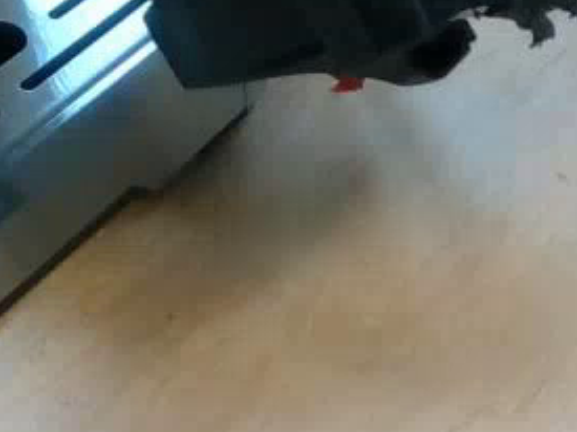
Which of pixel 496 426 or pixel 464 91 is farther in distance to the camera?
pixel 464 91

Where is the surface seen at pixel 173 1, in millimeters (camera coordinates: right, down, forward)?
(-27, -50, 295)

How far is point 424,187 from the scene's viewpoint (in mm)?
477

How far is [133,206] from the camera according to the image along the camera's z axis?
44.7 cm

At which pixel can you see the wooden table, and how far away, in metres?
[458,338], 0.429 metres

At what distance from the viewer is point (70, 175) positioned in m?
0.387

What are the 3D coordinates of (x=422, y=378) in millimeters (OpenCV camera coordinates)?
(44, 53, 415)

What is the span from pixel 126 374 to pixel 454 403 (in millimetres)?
106

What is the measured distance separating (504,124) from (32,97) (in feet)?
0.660

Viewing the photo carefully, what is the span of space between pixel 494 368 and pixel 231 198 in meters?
0.111

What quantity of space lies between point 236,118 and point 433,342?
121 mm

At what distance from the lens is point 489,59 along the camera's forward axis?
1.754 ft

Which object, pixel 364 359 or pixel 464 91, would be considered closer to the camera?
pixel 364 359

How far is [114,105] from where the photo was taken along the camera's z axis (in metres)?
0.401

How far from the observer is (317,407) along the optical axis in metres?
0.400

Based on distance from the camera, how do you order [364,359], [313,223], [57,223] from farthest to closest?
[313,223], [364,359], [57,223]

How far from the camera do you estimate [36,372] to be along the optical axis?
393mm

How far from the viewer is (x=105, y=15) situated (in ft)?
1.393
